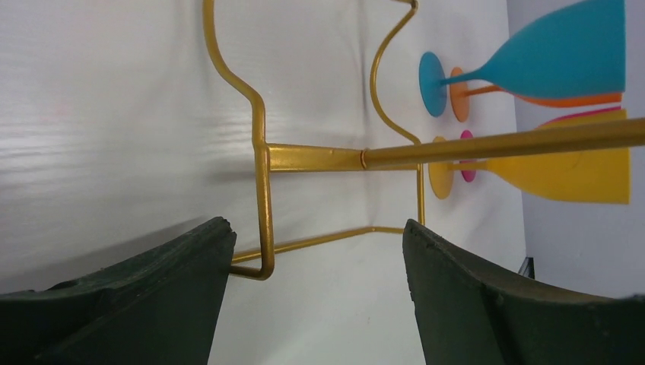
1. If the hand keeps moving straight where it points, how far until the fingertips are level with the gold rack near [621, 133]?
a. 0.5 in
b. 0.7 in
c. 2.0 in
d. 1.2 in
d.
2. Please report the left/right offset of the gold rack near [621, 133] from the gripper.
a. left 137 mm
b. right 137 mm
b.
